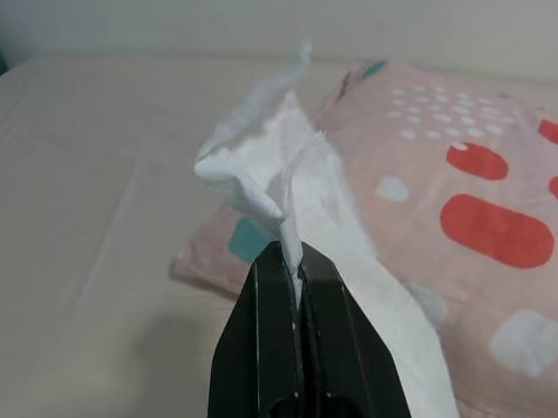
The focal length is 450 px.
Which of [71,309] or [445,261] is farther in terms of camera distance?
[71,309]

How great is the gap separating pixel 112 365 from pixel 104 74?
59.6 centimetres

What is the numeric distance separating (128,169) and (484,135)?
1.505 feet

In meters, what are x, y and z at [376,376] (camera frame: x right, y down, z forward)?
(0.015, 0.025, 0.071)

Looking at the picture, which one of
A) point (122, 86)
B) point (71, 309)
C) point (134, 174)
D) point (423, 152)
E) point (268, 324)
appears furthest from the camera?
point (122, 86)

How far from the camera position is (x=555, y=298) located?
317mm

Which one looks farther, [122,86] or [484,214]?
[122,86]

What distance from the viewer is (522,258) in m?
0.33

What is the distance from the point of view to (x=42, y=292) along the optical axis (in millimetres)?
496

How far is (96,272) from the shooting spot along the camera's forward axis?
1.671ft

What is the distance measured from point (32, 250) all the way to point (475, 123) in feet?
1.69

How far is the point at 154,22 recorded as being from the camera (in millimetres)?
830

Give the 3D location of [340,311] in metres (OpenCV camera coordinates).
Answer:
(0.011, 0.017, 0.078)

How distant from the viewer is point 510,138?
41.4 cm

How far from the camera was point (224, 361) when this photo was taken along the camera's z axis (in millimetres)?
73

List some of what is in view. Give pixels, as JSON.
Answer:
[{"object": "crumpled white tissue", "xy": [284, 174]}]

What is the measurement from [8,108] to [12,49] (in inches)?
7.14

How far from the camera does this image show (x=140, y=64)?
84.9 centimetres
